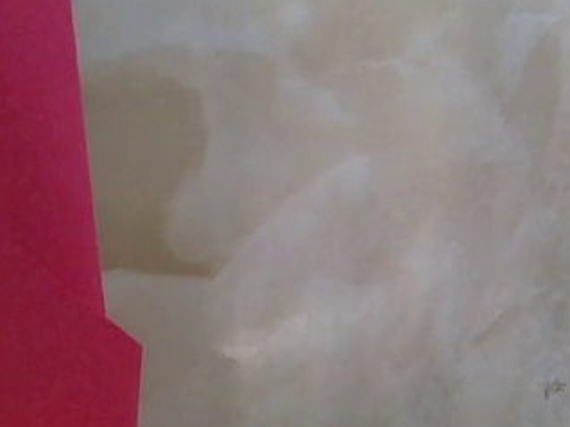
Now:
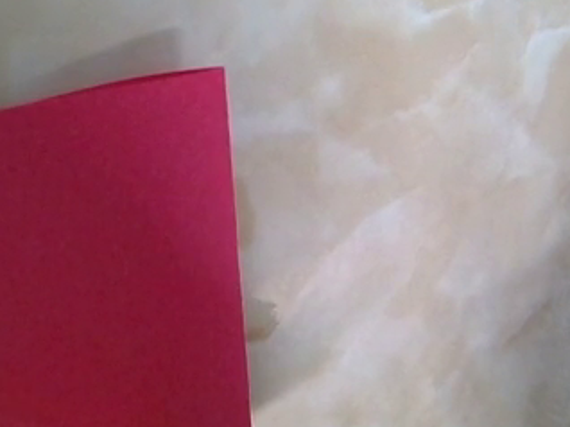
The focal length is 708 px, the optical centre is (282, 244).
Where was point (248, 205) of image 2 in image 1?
[201, 122]
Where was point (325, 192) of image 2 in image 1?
[285, 128]
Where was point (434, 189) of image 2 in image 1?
[402, 153]
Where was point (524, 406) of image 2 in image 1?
[489, 414]
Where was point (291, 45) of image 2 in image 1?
out of view
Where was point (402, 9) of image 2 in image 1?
out of view
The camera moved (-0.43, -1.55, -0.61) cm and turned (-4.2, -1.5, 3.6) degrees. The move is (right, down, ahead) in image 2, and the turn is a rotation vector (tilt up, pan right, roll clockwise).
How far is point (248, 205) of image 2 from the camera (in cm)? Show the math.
Same point in image 1: (201, 122)
Lens distortion: small
Corrected for the turn = (201, 122) rotated by (4.2, 1.5, -3.6) degrees = (209, 73)
Shift in y = 73 - 205 = -132 px
Pixels from centre = 73 - 244 = -171 px
Depth = (focal length · move down - pixels from centre · move ahead) / shift = (708 · (-1.55) - (-171) · (-0.61)) / (-132) = (-1097.4 - 104.31) / (-132) = -1201.71 / (-132) = 9.1 cm
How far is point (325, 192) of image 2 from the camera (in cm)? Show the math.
Same point in image 1: (285, 128)
Lens distortion: small
Corrected for the turn = (285, 128) rotated by (4.2, 1.5, -3.6) degrees = (295, 73)
Shift in y = 73 - 192 = -119 px
Pixels from centre = 73 - 244 = -171 px
Depth = (focal length · move down - pixels from centre · move ahead) / shift = (708 · (-1.55) - (-171) · (-0.61)) / (-119) = (-1097.4 - 104.31) / (-119) = -1201.71 / (-119) = 10.1 cm
